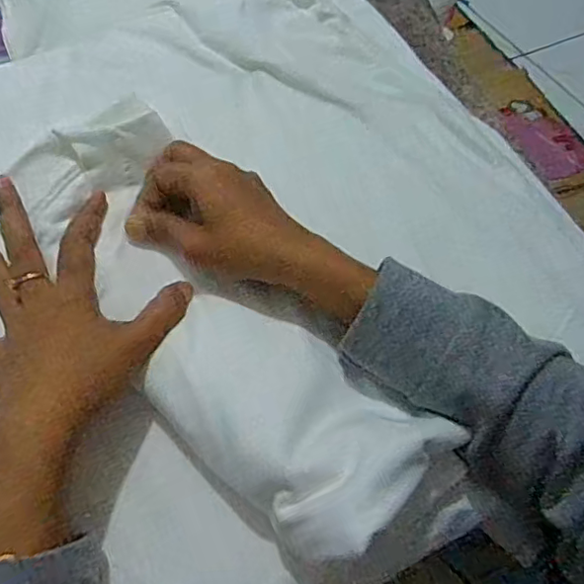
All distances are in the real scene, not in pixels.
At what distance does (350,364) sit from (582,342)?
164 millimetres

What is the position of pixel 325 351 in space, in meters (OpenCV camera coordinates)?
(0.021, 0.036, 0.360)

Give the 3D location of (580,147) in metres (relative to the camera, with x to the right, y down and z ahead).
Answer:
(0.469, -0.234, 0.907)

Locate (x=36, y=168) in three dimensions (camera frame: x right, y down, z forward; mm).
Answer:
(-164, -80, 384)

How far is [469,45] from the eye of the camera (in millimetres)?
1041

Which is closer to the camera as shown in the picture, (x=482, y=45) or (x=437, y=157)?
(x=437, y=157)

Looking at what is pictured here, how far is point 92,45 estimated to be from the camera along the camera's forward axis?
47.6 centimetres

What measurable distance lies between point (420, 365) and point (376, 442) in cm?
5.7

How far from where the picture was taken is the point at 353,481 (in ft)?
0.989

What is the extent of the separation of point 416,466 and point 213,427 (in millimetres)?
112

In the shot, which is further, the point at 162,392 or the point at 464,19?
the point at 464,19

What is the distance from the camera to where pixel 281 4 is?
48.4 cm

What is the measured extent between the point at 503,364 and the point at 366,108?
0.233 meters

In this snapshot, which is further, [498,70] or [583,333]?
[498,70]

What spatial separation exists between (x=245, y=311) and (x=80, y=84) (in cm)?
24.2

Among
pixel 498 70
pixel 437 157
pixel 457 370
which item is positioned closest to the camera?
pixel 457 370

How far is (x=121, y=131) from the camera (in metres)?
0.397

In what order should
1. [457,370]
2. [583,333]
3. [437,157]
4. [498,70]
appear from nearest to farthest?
[457,370] < [583,333] < [437,157] < [498,70]

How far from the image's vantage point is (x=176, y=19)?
0.472m

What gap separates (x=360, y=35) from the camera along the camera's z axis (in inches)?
19.25

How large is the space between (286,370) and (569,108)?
3.061ft

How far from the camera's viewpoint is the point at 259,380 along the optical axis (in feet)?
1.113

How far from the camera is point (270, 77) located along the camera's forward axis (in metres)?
0.453
